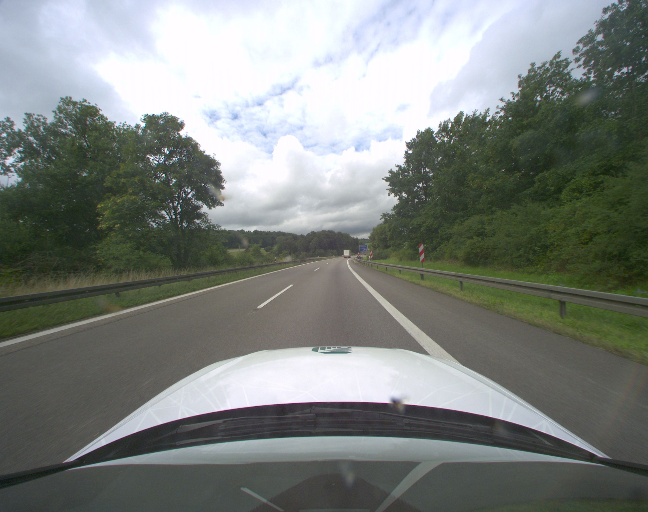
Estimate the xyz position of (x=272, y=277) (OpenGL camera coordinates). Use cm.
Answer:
(-401, -163, -1738)

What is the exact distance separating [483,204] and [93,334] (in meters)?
23.6

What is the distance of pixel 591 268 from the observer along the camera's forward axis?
812 cm

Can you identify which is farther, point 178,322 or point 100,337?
point 178,322

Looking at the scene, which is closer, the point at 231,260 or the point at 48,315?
the point at 48,315

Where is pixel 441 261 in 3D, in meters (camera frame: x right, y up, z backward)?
(10.99, -0.68, -23.52)

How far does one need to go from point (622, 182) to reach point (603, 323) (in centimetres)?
604

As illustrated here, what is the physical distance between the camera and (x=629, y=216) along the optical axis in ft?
28.1

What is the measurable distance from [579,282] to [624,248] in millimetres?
1881

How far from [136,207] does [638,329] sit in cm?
2090

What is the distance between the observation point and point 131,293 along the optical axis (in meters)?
8.92

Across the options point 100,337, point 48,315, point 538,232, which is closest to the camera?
point 100,337

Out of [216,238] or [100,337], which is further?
[216,238]

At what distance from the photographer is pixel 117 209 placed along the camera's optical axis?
15062 mm

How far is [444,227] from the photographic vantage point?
24.0 metres

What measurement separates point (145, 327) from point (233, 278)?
10313mm

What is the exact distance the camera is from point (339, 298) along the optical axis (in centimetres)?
854

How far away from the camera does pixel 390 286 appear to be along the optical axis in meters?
11.7

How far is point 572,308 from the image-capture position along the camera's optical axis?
5876mm

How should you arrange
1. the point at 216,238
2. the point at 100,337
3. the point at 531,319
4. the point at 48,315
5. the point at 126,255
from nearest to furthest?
the point at 100,337, the point at 531,319, the point at 48,315, the point at 126,255, the point at 216,238

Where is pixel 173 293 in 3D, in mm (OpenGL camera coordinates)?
(-6316, -1552, -9867)

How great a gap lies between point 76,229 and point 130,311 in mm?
22237

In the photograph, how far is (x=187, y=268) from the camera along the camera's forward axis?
18218 millimetres
